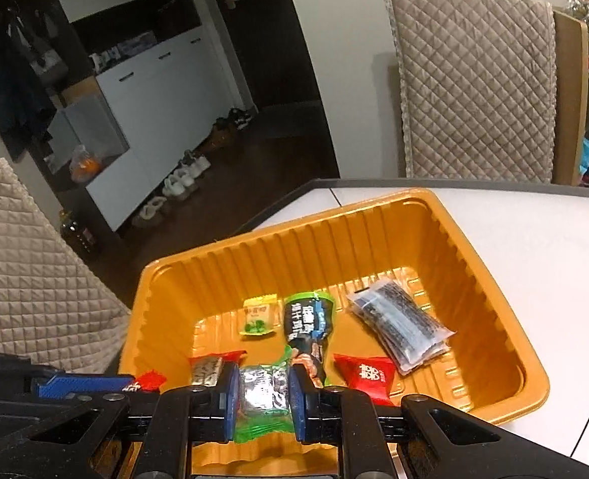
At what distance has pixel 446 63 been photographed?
831 millimetres

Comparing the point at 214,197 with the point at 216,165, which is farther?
the point at 216,165

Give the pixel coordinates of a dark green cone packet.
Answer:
(308, 326)

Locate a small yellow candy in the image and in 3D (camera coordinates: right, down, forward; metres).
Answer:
[260, 317], at (-0.030, 0.068, 0.325)

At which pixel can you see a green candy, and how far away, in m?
(261, 399), 0.118 m

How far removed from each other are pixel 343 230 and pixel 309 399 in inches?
9.37

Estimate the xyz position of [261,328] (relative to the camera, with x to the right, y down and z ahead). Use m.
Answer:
(-0.029, 0.077, 0.322)

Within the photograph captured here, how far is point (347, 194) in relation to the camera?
1.539 ft

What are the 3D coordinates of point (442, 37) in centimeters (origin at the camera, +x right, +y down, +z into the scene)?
(37.5, -51.3, 79.6)

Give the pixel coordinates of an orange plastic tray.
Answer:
(491,288)

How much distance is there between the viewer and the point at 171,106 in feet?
7.672

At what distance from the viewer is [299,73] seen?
2.723 m

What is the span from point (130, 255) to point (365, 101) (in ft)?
4.727

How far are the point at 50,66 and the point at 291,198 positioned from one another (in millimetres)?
2017

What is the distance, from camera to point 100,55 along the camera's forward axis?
6.092ft

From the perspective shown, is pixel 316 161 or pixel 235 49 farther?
pixel 235 49

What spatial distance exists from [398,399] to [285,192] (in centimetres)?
174.4

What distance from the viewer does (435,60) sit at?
838 mm

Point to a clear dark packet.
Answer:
(403, 328)

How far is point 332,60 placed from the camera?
1170 millimetres

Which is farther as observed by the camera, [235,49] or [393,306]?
[235,49]

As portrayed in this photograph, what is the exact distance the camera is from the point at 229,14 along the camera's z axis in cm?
259.7
